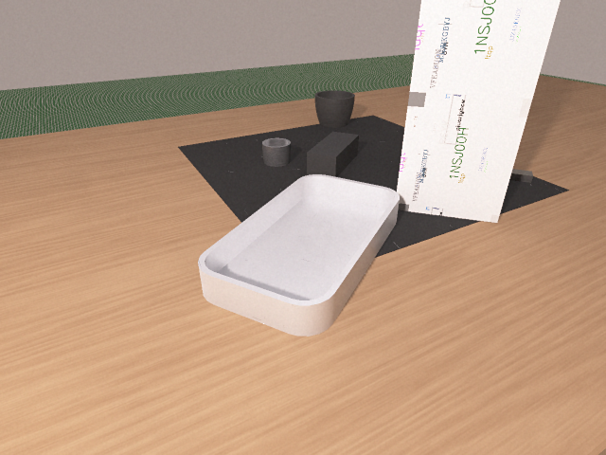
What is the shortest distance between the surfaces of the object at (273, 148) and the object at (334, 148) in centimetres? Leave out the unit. 3
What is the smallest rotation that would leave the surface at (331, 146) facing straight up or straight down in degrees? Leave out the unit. 0
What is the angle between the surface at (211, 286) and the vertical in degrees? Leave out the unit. 0
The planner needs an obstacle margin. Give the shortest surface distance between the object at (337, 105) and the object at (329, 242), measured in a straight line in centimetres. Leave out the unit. 22
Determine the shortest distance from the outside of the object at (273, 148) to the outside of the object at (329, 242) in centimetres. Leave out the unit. 8
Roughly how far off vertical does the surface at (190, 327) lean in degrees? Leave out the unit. 90
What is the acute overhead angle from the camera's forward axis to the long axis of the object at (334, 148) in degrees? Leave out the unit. 24
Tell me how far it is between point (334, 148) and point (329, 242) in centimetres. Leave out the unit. 15
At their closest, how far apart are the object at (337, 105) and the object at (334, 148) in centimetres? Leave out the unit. 9
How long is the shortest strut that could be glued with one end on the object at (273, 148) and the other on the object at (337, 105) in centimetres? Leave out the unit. 13
